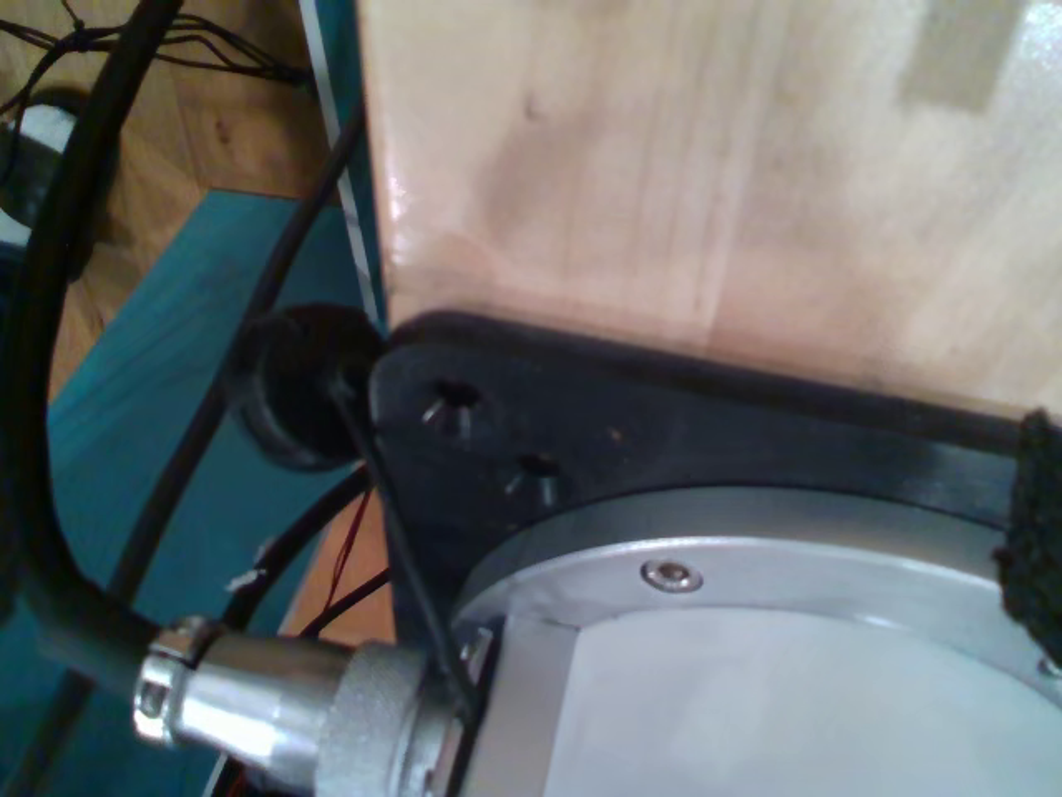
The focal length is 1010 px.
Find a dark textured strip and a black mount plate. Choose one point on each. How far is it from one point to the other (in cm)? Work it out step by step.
Dark textured strip: pixel (1037, 532), depth ≈ 12.5 cm
Black mount plate: pixel (548, 432), depth ≈ 13.7 cm
Gap across the image ≈ 6.1 cm
Depth gap = 13.7 - 12.5 = 1.2 cm
Distance = √(gap across the image² + depth gap²) = √(6.1² + 1.2²) = 6.2 cm
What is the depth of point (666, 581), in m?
0.140
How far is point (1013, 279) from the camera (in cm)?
10.9
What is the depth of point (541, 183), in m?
0.113
